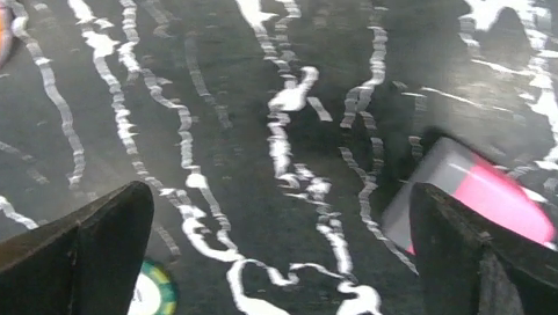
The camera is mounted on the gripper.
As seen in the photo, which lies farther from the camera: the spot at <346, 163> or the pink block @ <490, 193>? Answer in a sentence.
Checking the spot at <346, 163> against the pink block @ <490, 193>, the farther from the camera turns out to be the spot at <346, 163>.
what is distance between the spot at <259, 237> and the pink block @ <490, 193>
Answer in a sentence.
The straight-line distance between the spot at <259, 237> and the pink block @ <490, 193> is 100mm.
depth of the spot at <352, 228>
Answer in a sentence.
The spot at <352, 228> lies at roughly 217mm from the camera.
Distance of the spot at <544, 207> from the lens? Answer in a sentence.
Judging by eye, the spot at <544, 207> is 199mm from the camera.
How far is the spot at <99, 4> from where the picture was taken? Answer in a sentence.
The spot at <99, 4> has a depth from the camera of 202mm.
